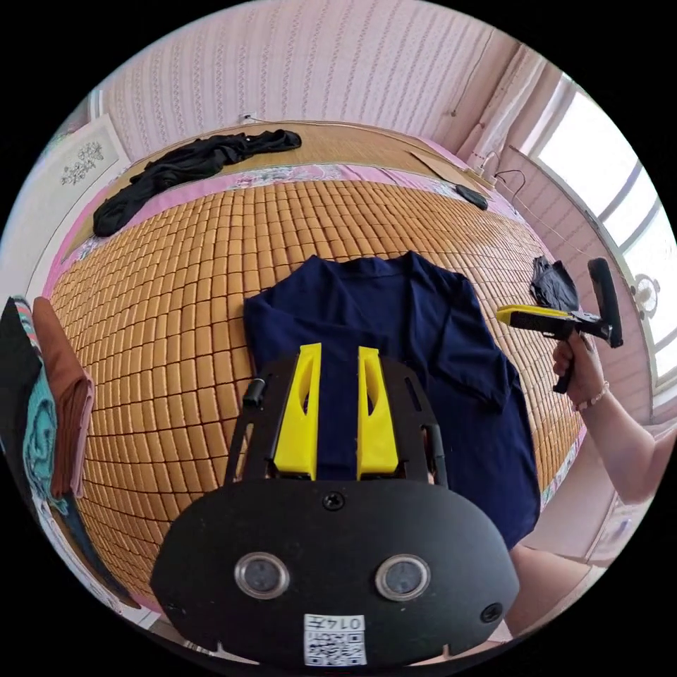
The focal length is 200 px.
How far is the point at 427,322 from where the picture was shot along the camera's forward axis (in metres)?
0.354

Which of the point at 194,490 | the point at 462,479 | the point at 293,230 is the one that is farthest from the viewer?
the point at 293,230

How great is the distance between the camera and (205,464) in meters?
0.210

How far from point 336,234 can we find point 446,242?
31.5 centimetres

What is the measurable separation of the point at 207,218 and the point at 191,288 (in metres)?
0.222

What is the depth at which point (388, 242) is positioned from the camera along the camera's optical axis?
412 mm

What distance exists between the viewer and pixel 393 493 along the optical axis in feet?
0.155

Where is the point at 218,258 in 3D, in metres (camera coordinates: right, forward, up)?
(-0.236, 0.324, 0.171)

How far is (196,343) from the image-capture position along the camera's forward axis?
264 millimetres

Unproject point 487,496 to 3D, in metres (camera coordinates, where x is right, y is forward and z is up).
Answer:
(0.281, 0.253, -0.286)

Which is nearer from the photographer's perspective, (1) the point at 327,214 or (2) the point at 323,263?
(2) the point at 323,263

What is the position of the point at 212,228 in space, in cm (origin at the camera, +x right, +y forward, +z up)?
(-28.8, 34.8, 26.4)

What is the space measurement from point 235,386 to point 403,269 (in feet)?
1.217

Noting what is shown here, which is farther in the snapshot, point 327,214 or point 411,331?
point 327,214

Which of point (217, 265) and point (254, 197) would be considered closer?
point (217, 265)

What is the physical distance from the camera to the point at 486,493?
254 millimetres

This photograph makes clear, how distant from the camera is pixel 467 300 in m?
0.372

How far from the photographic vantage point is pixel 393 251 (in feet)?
1.325

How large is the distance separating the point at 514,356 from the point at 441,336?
224 millimetres

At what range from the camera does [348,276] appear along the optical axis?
0.347 meters

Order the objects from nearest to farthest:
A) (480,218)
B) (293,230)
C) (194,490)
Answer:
1. (194,490)
2. (293,230)
3. (480,218)

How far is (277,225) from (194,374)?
1.131 feet

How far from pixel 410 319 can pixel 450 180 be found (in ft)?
3.140
